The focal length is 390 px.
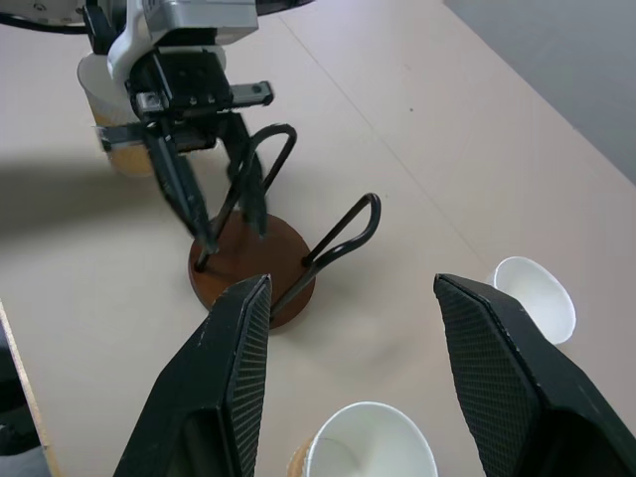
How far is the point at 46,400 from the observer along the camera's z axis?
0.256 meters

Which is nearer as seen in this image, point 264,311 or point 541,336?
point 541,336

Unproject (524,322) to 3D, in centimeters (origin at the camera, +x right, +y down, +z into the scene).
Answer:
(4.0, 1.6, 7.4)

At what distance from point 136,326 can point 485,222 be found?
391 millimetres

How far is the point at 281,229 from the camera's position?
359 mm

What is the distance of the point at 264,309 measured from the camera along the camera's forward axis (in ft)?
0.311

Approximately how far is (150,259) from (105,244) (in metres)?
0.037

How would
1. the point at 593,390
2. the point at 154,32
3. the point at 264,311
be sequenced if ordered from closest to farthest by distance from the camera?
the point at 593,390 < the point at 264,311 < the point at 154,32

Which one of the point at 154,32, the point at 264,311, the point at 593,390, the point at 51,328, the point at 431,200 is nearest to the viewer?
the point at 593,390

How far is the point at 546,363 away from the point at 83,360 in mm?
294

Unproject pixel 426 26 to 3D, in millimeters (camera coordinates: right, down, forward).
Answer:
(203, -375, 694)

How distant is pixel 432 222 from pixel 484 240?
0.222ft

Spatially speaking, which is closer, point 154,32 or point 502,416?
point 502,416

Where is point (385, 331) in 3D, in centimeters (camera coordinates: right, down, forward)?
(6.5, 8.3, 35.2)

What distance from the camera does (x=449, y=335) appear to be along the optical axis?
0.320ft

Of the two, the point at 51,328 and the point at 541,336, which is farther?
the point at 51,328

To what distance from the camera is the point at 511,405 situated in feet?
0.218

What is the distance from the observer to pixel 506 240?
1.524 ft

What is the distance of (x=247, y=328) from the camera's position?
76 mm

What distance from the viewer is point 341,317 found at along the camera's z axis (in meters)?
0.344

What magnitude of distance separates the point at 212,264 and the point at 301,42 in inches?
14.86

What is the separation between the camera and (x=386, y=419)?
240 mm

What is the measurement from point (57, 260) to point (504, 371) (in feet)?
1.067
